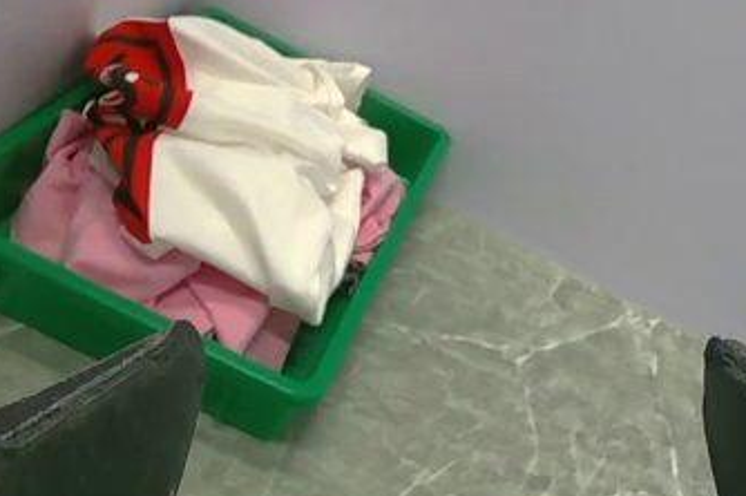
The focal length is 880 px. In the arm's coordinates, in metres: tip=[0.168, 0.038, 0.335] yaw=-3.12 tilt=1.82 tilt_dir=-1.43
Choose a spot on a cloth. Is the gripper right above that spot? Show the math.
Cloth: at (206, 110)
Spot straight below the gripper: below the image
Gap right in the image ≈ -0.090 m
Gap up in the image ≈ 0.370 m
Image right, in the arm's axes = (cos(yaw), sin(yaw)) = (cos(-3.12), sin(-3.12)) = (-1.000, -0.022)
Image up, in the arm's axes = (-sin(yaw), cos(yaw)) = (0.022, -1.000)
Move = gap right × image right + gap up × image up = -0.090 × (-1.000, -0.022) + 0.370 × (0.022, -1.000) = (0.098, -0.368) m
New position = tip + move = (0.168, 0.038) + (0.098, -0.368) = (0.266, -0.330) m
Distance to move = √(0.098² + (-0.368)²) = 0.381 m
Lined up (within 0.02 m)? 0.381 ≥ 0.02, so no
